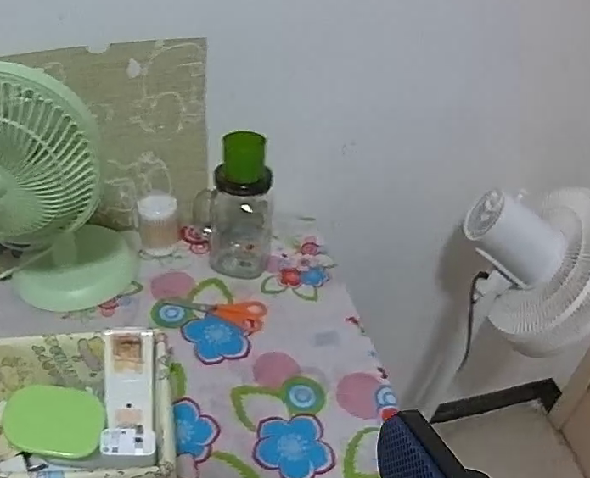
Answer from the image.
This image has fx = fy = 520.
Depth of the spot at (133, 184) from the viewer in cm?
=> About 72.3 centimetres.
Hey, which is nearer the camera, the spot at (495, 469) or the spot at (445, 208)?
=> The spot at (445, 208).
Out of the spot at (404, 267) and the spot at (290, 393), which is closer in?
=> The spot at (290, 393).
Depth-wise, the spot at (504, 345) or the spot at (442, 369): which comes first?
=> The spot at (442, 369).
